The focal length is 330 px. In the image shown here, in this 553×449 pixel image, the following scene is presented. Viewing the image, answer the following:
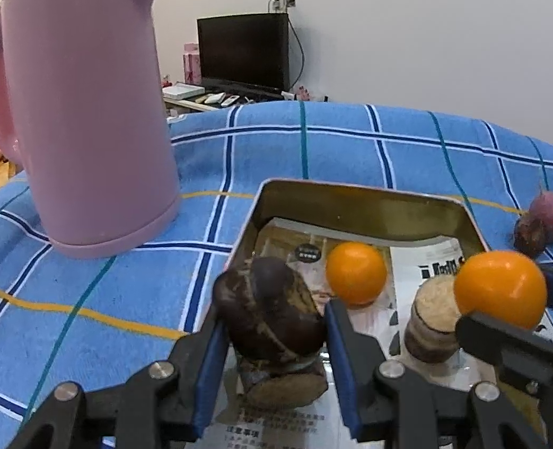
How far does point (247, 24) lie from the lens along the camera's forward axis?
1.56m

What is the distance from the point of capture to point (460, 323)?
0.325ft

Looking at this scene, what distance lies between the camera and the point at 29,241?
233 millimetres

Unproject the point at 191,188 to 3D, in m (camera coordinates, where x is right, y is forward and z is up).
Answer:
(-0.086, 0.316, 0.036)

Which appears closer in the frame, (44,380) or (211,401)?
(211,401)

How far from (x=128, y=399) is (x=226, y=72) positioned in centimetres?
208.0

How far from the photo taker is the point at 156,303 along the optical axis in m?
0.19

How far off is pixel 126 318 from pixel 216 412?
0.08 m

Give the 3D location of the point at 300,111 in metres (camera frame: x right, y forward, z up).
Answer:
(0.026, 0.339, 0.124)

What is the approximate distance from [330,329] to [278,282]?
2.3 cm

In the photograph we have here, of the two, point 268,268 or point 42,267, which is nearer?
point 268,268

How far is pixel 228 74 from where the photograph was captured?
1857 millimetres

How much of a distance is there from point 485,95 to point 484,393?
1407 millimetres

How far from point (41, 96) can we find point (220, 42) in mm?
1931

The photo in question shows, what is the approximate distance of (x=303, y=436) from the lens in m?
0.13

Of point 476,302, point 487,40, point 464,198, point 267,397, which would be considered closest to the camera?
point 476,302

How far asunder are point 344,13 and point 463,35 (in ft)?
1.96

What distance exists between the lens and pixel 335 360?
3.65 inches

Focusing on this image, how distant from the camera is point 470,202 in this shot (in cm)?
27.3

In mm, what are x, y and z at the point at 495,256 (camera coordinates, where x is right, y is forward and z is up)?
(83, 102, -12)

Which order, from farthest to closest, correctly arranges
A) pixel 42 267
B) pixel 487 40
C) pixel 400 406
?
pixel 487 40, pixel 42 267, pixel 400 406

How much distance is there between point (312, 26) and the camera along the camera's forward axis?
146.8cm

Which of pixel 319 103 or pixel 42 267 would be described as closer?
pixel 42 267
